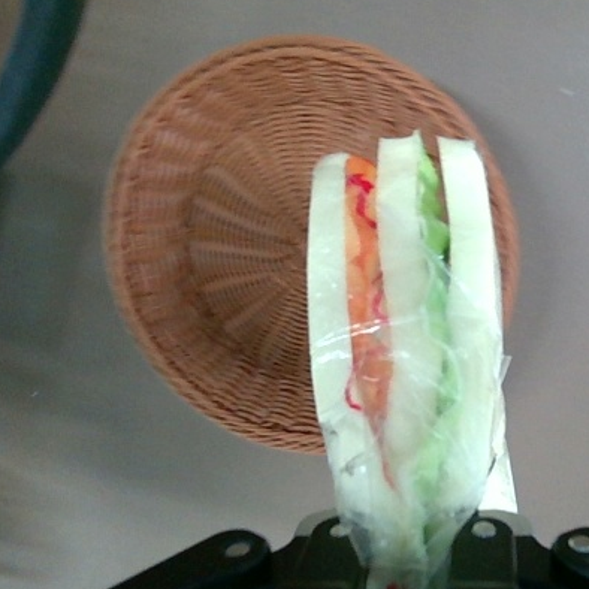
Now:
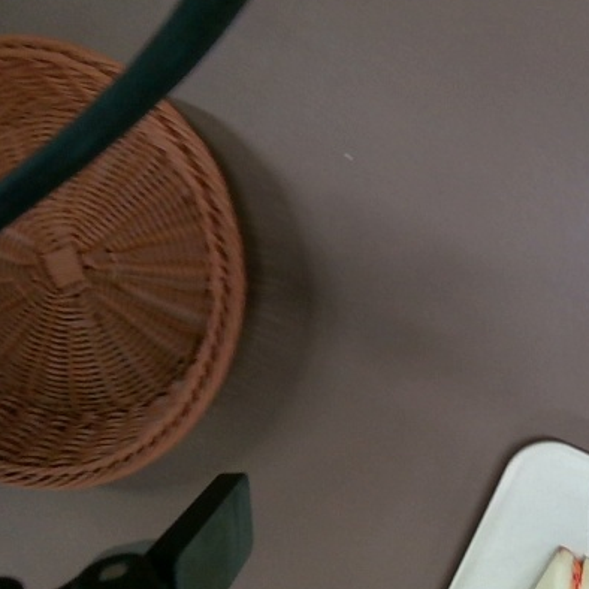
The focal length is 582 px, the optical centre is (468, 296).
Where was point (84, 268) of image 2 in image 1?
hidden
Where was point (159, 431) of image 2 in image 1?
hidden
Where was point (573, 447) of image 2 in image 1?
out of view
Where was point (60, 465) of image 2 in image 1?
hidden
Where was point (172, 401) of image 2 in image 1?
hidden
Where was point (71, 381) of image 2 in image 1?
hidden
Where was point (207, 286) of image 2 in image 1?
hidden
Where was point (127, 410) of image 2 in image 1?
hidden
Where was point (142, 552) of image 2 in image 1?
on the gripper
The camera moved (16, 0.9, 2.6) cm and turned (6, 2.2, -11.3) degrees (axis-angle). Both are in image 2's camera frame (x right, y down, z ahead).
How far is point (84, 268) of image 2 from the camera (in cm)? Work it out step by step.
In image 1: hidden, so can't triangulate
Estimated depth ≈ 40.7 cm
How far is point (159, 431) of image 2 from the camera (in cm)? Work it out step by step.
In image 1: hidden, so can't triangulate
Estimated depth ≈ 37.1 cm
